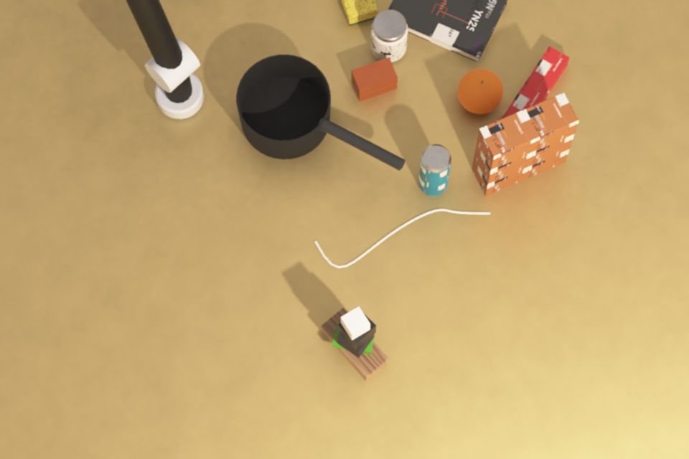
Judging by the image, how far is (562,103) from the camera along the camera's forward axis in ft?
10.004

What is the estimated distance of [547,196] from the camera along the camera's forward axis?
10.538 feet

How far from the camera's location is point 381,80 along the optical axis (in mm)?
3227

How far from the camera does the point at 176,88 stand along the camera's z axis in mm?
3169

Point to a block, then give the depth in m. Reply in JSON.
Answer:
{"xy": [374, 79], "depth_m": 3.228}

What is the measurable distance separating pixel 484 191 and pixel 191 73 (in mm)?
568

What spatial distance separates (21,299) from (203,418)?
39.4 cm

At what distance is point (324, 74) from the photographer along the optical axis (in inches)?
129.49

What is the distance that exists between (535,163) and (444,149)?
0.176 metres

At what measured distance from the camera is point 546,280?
3.162m

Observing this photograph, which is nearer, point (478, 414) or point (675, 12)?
point (478, 414)

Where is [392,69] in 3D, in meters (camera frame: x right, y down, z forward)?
(0.087, -0.293, 3.234)

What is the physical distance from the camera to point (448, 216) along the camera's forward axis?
3200 millimetres

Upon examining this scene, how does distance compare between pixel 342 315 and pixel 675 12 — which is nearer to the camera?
pixel 342 315

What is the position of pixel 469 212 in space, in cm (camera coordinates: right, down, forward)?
(22.5, -3.0, 319.9)

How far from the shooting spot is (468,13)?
3304 mm

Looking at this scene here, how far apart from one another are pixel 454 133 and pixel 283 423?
2.046 ft
